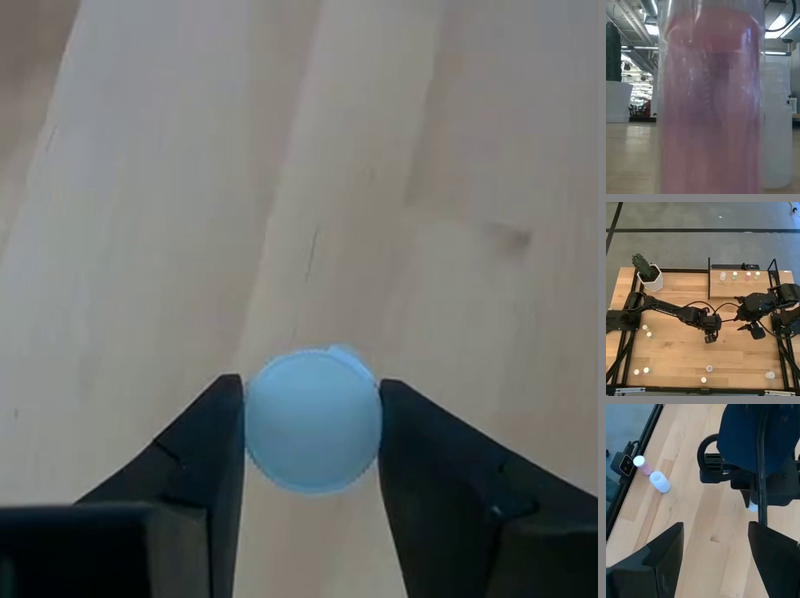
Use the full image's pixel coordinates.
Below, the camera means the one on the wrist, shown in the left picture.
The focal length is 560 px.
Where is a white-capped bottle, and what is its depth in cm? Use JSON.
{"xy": [312, 421], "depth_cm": 10.1}
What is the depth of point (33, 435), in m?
0.197
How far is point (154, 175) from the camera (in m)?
0.208
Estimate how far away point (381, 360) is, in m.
0.197
